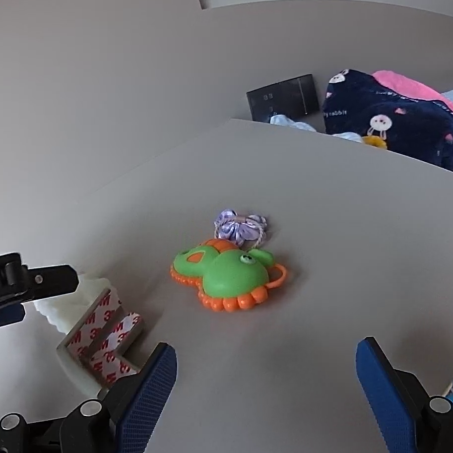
> would the green-and-orange toy seen at column 231, row 280 be more than 0.078 m across
A: Yes
B: No
B
> how far away is the green-and-orange toy seen at column 231, row 280 from the camera in this shot
A: 0.624 m
B: 0.261 m
C: 0.403 m
D: 0.169 m
D
